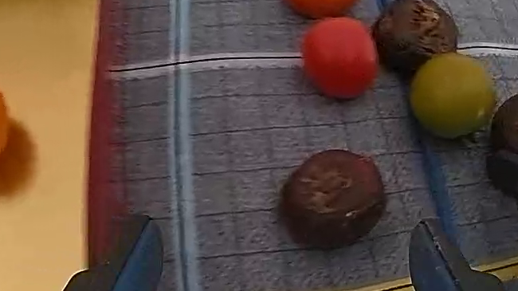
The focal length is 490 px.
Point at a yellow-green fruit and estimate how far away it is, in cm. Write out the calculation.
Position in the image: (451, 92)
Edge pixels: (441, 54), (462, 135)
Span in the image = √((462 - 441)² + (135 - 54)²) = 84 px
Real span ≈ 3.4 cm
Distance = focal length · real span / span in the image = 490 · 3.4 / 84 = 19.8 cm
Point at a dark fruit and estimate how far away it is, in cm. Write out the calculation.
Position in the image: (331, 199)
Edge pixels: (281, 216), (382, 182)
Span in the image = √((382 - 281)² + (216 - 182)²) = 107 px
Real span ≈ 3.7 cm
Distance = focal length · real span / span in the image = 490 · 3.7 / 107 = 16.9 cm
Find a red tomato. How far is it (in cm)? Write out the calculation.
Position in the image: (341, 59)
Edge pixels: (334, 18), (346, 99)
Span in the image = √((346 - 334)² + (99 - 18)²) = 82 px
Real span ≈ 3.4 cm
Distance = focal length · real span / span in the image = 490 · 3.4 / 82 = 20.3 cm
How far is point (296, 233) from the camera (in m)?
0.17
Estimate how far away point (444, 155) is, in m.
0.20
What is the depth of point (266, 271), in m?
0.17
